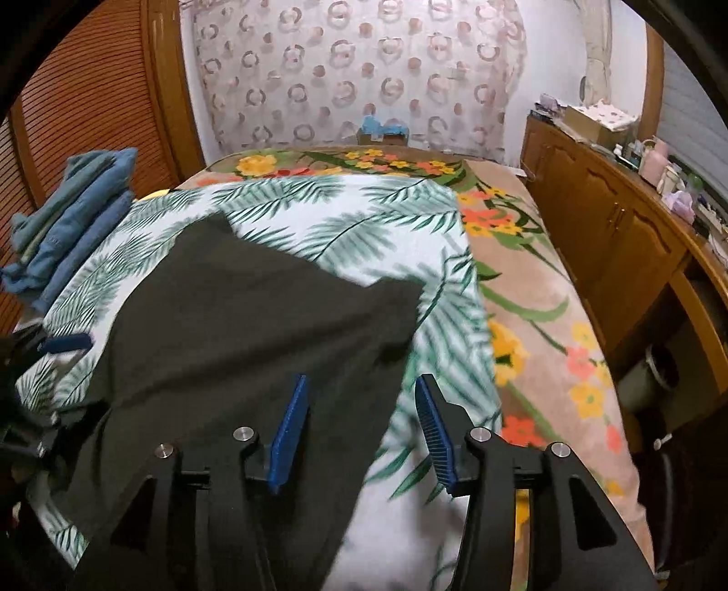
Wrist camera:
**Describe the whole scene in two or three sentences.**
A dark piece of cloth is spread on a bed covered with a leaf-print sheet and a floral blanket, with folded blue fabric stacked at the left. A wooden cabinet with assorted items on top stands along the right side, and a patterned curtain hangs at the back. Black gripper parts with blue tips reach in from the bottom and left edges.

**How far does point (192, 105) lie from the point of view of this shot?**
54.2 in.

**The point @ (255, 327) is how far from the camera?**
6.1 in.

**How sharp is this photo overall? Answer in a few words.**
Slightly soft and blurry

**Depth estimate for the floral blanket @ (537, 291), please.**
20.9 in.

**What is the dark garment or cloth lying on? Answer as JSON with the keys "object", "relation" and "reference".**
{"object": "dark cloth", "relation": "on", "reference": "white sheet with green leaf print"}

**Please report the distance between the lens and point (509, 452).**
2.7 in.

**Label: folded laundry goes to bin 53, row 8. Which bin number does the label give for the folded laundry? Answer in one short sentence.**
The folded laundry goes to bin 53.

